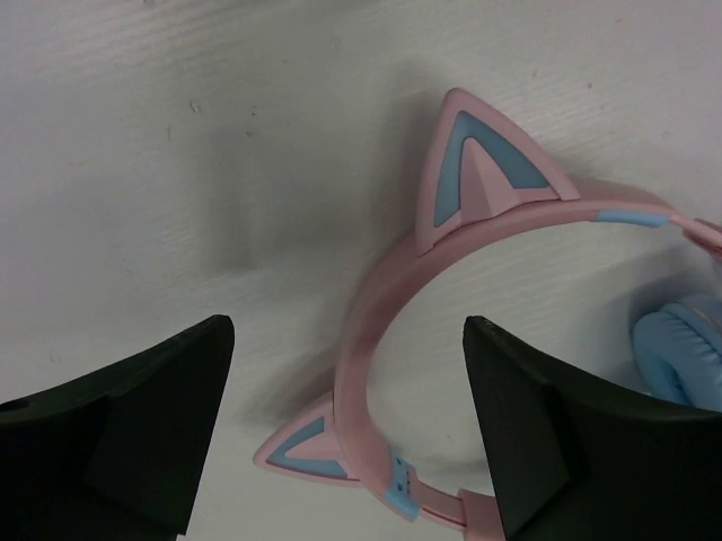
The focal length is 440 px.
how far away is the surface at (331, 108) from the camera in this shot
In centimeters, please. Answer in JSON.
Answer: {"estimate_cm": 14.8}
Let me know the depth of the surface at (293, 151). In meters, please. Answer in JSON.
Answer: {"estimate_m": 0.153}
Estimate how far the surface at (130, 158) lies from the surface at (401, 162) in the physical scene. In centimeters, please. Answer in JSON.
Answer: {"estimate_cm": 9.3}
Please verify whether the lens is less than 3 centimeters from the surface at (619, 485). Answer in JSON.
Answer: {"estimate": false}
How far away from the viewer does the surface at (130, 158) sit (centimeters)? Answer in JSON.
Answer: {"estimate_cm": 14.8}
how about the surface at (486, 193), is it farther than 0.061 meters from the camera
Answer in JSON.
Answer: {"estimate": true}
